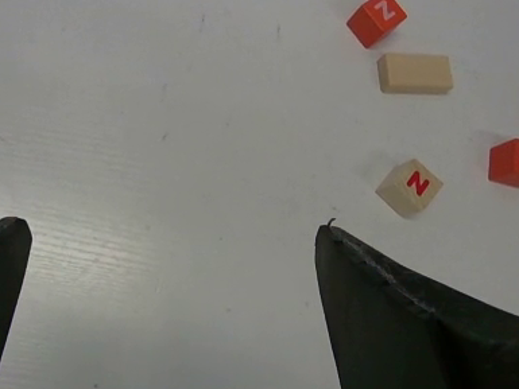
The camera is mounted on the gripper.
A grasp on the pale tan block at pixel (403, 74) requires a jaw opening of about 3.3 centimetres.
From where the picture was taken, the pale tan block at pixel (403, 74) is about 43.2 centimetres away.
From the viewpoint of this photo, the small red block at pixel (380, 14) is 42.3 centimetres away.
